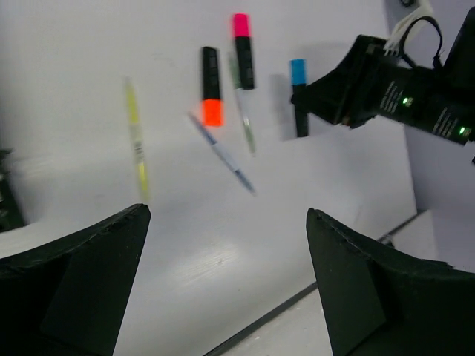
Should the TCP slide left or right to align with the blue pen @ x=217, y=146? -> Left.
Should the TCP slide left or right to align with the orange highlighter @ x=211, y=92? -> Left.
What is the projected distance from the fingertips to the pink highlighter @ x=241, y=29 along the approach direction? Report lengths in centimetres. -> 34.4 cm.
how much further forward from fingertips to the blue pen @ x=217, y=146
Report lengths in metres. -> 0.207 m.
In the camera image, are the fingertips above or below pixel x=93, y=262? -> Above.
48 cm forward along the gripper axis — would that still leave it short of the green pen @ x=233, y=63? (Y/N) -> N.
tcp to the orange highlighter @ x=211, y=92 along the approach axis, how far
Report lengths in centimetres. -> 24.9 cm.
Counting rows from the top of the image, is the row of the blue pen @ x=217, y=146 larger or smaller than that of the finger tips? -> Smaller.
